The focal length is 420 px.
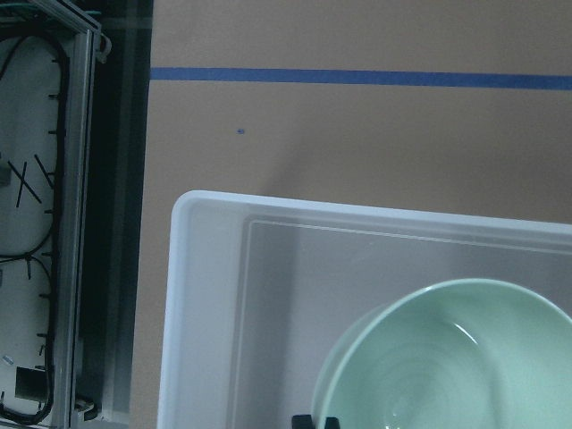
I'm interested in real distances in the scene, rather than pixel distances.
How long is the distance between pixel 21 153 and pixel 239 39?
109.6 cm

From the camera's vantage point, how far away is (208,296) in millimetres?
324

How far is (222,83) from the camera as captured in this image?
32.5 centimetres

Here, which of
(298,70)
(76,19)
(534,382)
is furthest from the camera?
(76,19)

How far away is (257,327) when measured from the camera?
31.8 centimetres

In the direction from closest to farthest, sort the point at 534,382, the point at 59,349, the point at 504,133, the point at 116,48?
1. the point at 534,382
2. the point at 504,133
3. the point at 59,349
4. the point at 116,48

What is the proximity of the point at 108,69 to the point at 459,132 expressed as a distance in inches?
47.60

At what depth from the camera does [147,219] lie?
335 millimetres

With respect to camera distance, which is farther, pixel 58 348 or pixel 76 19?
pixel 58 348

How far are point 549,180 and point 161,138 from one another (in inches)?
11.32

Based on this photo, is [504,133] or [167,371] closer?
[167,371]

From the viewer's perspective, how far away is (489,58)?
0.956 ft

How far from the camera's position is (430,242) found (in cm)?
29.7

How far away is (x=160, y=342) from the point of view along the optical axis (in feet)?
1.095

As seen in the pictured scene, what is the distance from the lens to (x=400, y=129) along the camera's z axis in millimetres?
302

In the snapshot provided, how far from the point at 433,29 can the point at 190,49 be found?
18.4 centimetres

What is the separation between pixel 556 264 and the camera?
0.926 feet

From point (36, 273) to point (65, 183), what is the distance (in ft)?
0.867

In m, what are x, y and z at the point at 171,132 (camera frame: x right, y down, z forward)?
(-0.092, -0.067, 0.332)

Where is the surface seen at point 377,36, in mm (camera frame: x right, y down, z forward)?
(67, -132, 304)

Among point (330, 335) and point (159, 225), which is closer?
point (330, 335)

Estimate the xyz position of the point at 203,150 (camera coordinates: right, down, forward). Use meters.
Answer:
(-0.065, -0.052, 0.328)

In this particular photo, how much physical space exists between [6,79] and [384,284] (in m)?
1.295
